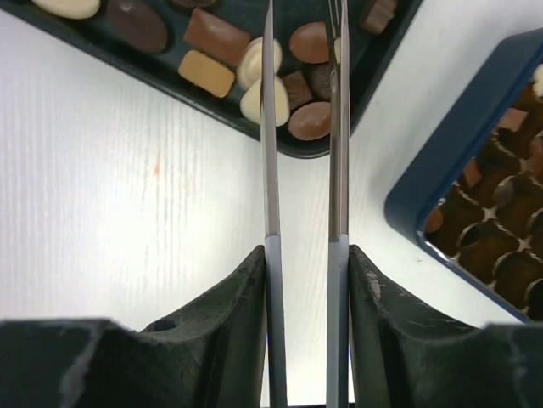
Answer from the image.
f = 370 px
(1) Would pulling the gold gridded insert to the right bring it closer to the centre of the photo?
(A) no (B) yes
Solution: A
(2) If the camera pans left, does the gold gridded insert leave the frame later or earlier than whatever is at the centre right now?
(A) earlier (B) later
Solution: A
